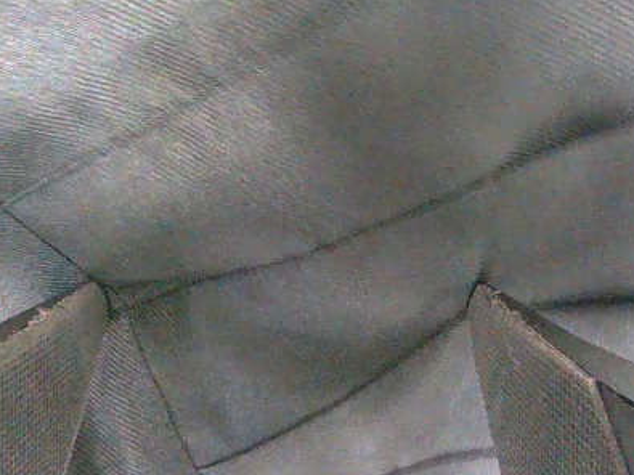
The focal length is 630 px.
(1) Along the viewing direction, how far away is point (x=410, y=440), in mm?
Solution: About 162 mm.
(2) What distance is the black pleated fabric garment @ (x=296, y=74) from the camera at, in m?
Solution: 0.117 m from the camera.
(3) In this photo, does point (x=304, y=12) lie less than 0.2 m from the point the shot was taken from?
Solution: yes
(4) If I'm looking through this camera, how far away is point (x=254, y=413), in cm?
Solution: That's 15.9 cm.
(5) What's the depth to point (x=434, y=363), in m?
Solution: Somewhere near 0.153 m.
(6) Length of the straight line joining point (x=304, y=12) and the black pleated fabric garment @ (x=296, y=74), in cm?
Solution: Just about 1.2 cm.
